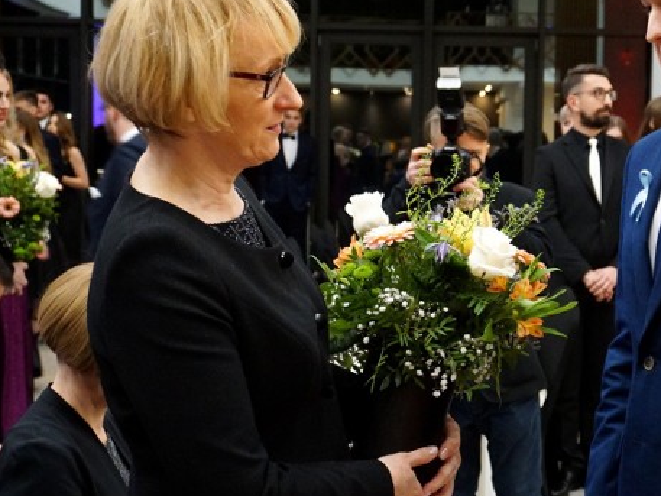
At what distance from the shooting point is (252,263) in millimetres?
1615

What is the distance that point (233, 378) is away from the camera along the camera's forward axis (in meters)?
1.52

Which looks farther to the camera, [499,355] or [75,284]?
[75,284]

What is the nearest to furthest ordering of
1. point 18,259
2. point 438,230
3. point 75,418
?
point 438,230, point 75,418, point 18,259

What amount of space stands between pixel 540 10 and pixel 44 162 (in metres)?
4.87

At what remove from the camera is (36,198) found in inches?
222

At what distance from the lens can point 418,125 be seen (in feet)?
35.3

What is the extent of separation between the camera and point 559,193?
237 inches

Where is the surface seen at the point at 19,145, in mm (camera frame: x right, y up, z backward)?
(-1823, 602, -7566)

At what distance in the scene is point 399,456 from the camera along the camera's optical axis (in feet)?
5.65

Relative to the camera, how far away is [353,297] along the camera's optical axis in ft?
6.04

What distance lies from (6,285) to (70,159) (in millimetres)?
5577

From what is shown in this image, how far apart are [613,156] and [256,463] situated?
477 cm

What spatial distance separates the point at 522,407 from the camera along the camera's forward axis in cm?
438

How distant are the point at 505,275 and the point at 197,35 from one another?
57cm

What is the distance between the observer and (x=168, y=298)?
4.96 ft

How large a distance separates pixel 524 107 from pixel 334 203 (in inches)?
71.5

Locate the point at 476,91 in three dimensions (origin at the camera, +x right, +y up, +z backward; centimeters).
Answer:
(125, 134, -1074)

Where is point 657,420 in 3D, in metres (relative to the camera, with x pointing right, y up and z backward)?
(0.50, -0.27, -1.90)

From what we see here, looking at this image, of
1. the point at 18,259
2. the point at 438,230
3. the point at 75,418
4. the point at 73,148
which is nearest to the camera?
the point at 438,230

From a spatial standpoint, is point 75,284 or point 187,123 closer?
point 187,123

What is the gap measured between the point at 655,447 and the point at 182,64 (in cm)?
92
